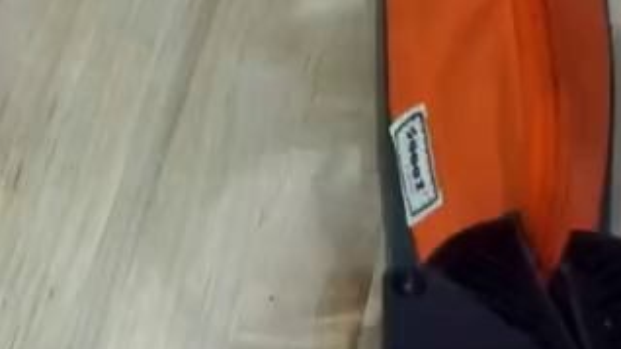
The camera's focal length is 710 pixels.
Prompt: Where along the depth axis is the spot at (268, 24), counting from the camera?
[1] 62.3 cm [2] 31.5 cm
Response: 2

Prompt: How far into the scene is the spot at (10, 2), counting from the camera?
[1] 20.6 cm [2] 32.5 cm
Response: 2

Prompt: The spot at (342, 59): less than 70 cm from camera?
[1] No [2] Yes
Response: 2

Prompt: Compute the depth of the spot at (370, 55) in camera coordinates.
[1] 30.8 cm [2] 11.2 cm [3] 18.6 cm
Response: 1

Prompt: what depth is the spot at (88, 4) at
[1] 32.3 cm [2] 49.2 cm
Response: 1

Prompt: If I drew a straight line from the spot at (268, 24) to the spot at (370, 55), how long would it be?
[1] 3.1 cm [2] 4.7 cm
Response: 2

